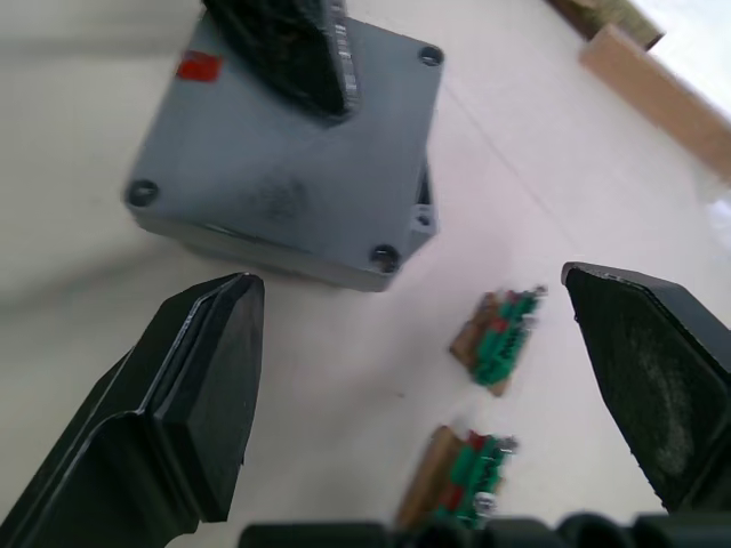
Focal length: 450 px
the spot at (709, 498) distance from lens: 6.0 centimetres
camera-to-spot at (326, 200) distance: 11.6 centimetres
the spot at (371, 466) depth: 13.7 centimetres
